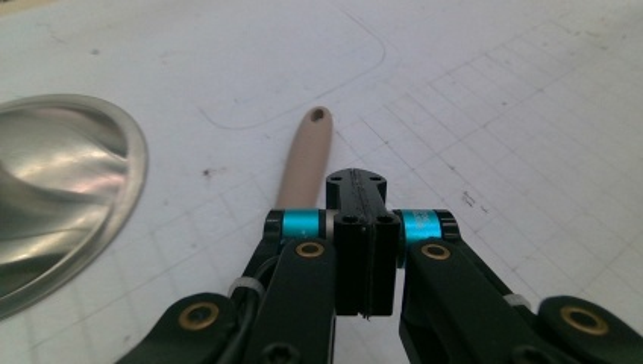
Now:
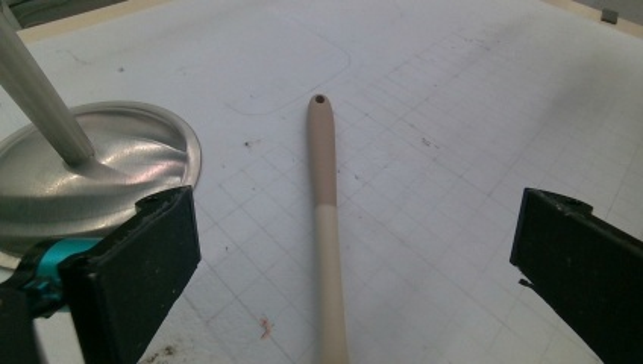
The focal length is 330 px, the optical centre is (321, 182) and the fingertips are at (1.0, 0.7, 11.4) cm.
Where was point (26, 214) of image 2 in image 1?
out of view
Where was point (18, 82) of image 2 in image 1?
out of view
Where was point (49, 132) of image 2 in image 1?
out of view
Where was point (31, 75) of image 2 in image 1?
out of view
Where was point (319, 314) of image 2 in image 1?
out of view
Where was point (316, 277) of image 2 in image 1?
out of view
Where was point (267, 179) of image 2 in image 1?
[216, 232]
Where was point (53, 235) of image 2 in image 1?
out of view
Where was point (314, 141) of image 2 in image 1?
[292, 183]
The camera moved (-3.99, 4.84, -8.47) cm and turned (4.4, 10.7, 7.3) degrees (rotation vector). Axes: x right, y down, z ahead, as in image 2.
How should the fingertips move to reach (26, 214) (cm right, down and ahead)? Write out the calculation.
Match in image 1: out of view, so can't triangulate
Estimated depth ≈ 19.2 cm
Right of the camera ≈ -17.4 cm
Down from the camera ≈ 1.9 cm
From the fingertips = (right, down, depth) - fingertips = (-17.4, 1.9, 19.2) - (1.0, 0.7, 11.4) = (-18.4, 1.2, 7.8) cm
Between the fingers? no
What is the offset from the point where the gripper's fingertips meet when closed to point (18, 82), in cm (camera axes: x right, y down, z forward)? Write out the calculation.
Match in image 1: out of view, so can't triangulate
Estimated depth ≈ 16.7 cm
Right of the camera ≈ -15.5 cm
Down from the camera ≈ -5.1 cm
From the fingertips = (right, down, depth) - fingertips = (-15.5, -5.1, 16.7) - (1.0, 0.7, 11.4) = (-16.5, -5.8, 5.3) cm
Between the fingers? no
